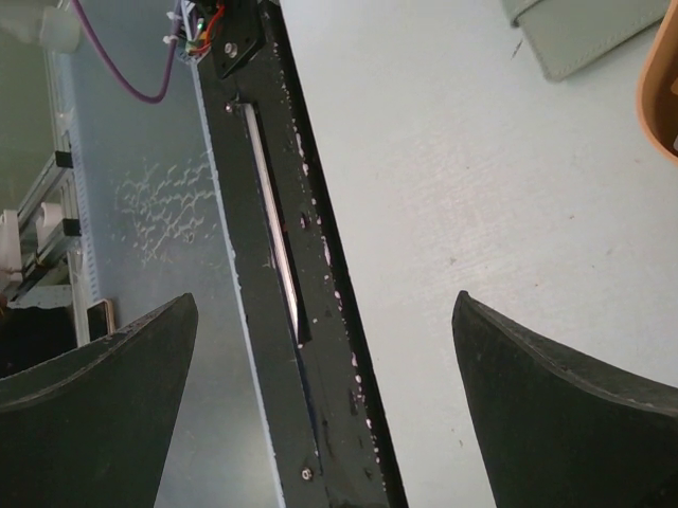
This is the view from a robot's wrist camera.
- Where along the depth axis is point (536, 294), counting from the camera?
- Approx. 26.6 cm
- So how far away from us is point (404, 53) in this picture?
- Approx. 32.6 cm
- Is point (344, 343) nearer to the camera than point (147, 329), or the other way round?
- Point (147, 329)
- Which is the closer of the two, point (176, 258) or point (346, 167)?
- Point (346, 167)
- What depth would a depth sensor at the camera report for point (299, 123)?
- Approx. 40.0 cm
